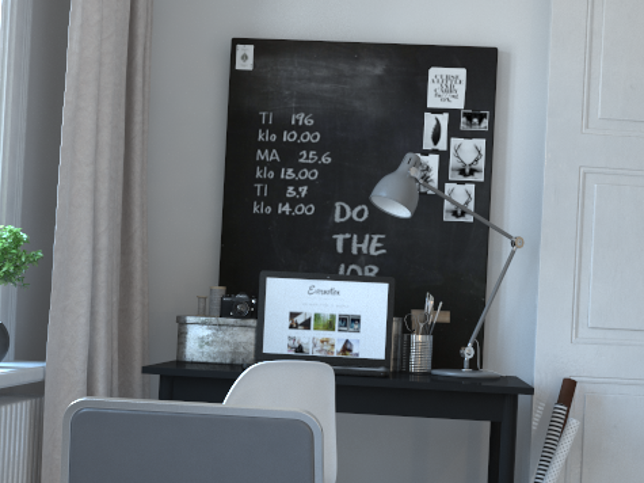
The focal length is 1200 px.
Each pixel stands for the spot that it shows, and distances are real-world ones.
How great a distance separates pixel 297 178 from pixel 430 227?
1.65ft

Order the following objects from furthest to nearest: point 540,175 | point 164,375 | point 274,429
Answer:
point 540,175 > point 164,375 > point 274,429

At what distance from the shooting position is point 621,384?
4.09 meters

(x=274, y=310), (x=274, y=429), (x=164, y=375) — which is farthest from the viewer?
(x=274, y=310)

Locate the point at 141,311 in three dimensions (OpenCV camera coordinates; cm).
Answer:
(-61, 24, 405)

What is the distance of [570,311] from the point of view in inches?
161

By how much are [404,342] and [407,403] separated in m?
0.46

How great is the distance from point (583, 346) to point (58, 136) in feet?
6.33

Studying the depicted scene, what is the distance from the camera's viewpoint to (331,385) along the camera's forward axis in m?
3.11

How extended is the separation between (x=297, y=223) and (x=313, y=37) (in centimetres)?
68

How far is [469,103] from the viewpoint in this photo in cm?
426

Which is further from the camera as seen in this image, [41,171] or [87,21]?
[41,171]

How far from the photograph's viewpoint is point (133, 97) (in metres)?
4.09

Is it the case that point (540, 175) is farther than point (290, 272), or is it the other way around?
point (540, 175)

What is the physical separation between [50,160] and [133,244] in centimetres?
39

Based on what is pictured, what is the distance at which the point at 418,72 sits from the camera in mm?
4281

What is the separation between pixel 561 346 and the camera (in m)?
4.08

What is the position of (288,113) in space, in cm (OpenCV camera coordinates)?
(-12, -45, 431)

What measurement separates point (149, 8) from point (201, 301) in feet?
3.47

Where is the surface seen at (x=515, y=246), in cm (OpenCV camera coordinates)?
(66, 2, 409)

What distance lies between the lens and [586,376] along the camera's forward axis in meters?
4.08

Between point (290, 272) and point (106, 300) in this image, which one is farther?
point (290, 272)

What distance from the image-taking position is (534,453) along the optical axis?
13.3 feet
